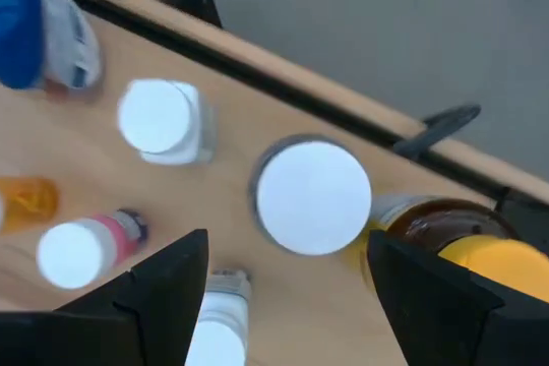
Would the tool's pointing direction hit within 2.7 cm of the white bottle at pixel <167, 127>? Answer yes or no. no
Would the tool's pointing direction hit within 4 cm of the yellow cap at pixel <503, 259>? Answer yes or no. no
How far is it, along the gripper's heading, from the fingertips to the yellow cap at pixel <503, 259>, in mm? 9 mm
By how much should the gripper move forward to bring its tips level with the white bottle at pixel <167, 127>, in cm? 8.2 cm
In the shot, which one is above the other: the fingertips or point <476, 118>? point <476, 118>
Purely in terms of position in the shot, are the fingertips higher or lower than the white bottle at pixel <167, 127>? lower
